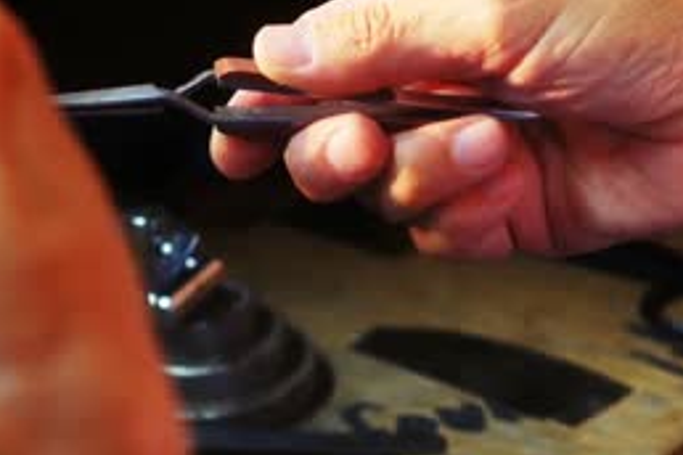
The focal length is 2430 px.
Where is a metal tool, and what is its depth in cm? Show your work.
Position in the image: (289, 112)
Endpoints: (56, 96), (533, 112)
Apparent span = sqrt((533 - 56)^2 + (112 - 96)^2) = 477 px
Actual span: about 13.5 cm
Depth = focal length * actual span / apparent span = 2430 * 13.5 / 477 = 68.8 cm
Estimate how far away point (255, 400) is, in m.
0.866
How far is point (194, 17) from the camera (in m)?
0.954
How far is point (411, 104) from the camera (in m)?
0.713
